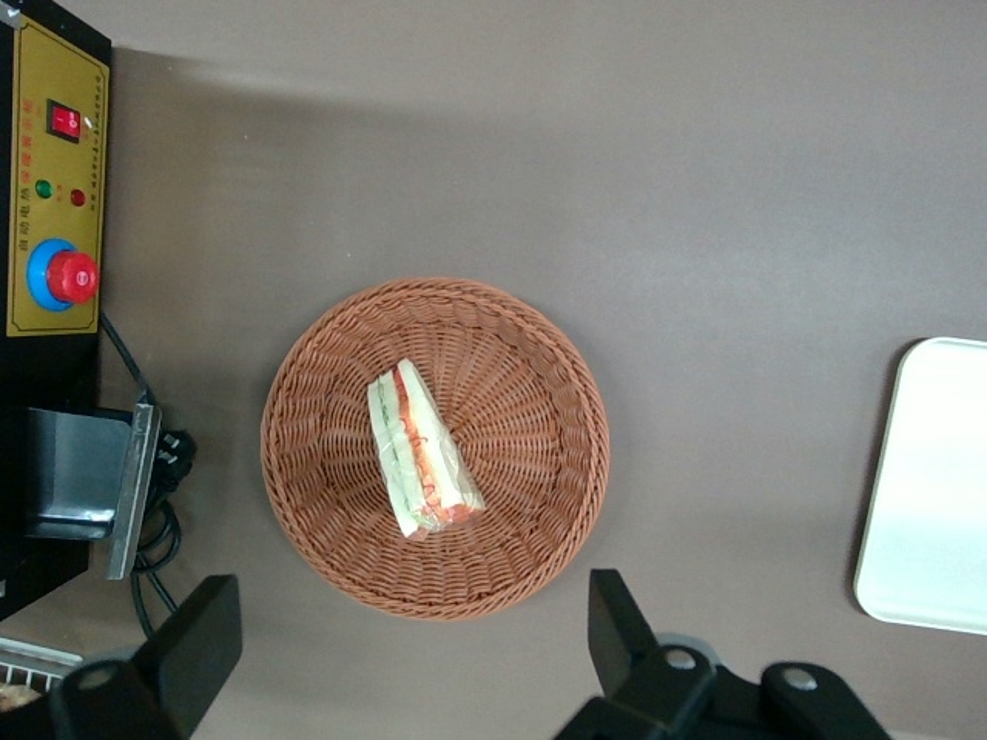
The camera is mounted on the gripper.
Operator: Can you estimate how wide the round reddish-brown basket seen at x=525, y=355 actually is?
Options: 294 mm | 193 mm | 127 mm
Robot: 294 mm
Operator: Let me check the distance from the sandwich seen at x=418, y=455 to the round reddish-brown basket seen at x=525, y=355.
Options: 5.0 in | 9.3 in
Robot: 5.0 in
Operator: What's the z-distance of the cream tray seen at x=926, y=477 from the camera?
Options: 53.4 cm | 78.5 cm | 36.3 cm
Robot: 53.4 cm
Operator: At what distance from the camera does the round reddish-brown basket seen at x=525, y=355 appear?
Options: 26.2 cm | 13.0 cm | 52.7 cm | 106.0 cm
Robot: 52.7 cm
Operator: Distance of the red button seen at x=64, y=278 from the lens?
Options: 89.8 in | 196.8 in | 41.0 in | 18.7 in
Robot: 18.7 in
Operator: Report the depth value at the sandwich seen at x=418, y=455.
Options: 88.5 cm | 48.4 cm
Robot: 48.4 cm
